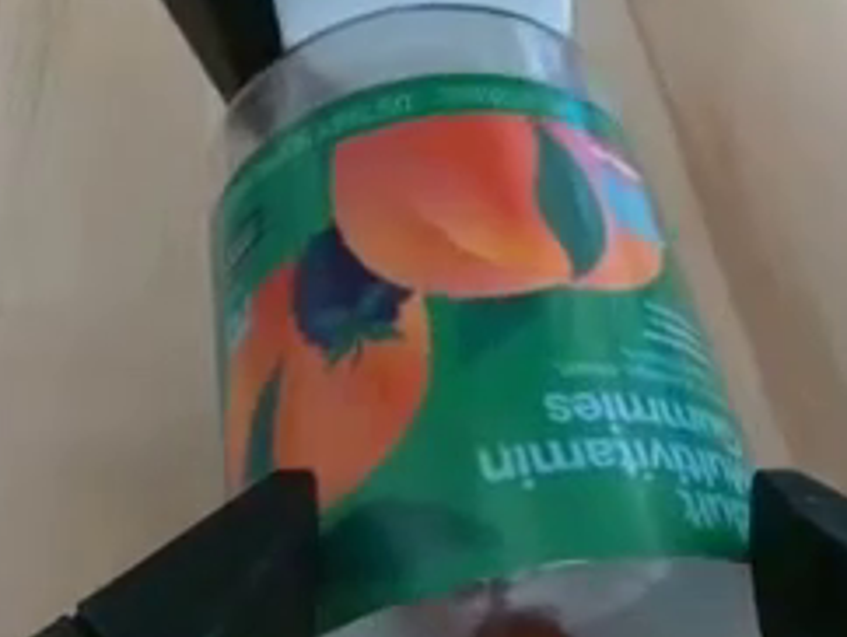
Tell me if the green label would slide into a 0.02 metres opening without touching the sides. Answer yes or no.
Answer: no
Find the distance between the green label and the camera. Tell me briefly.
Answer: Maybe 0.110 metres.
